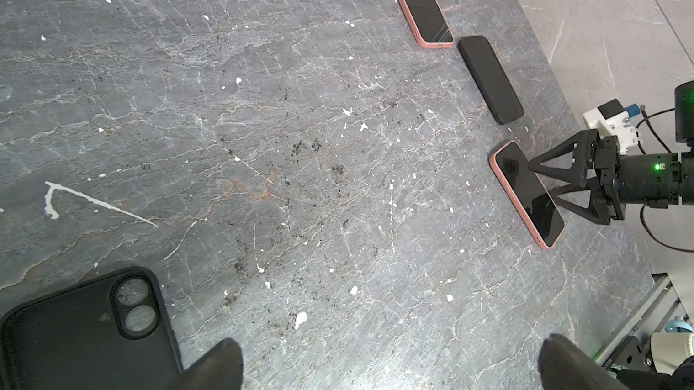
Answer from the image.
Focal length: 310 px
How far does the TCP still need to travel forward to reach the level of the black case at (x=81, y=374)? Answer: I'd say 5.5 cm.
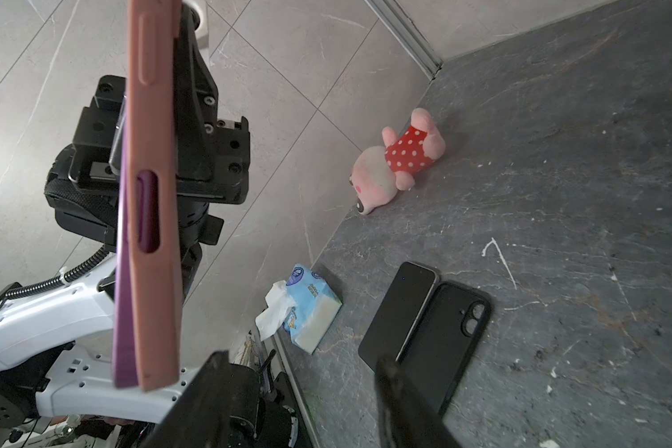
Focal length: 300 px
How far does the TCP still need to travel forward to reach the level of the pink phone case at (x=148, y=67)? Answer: I'd say 2.3 cm.
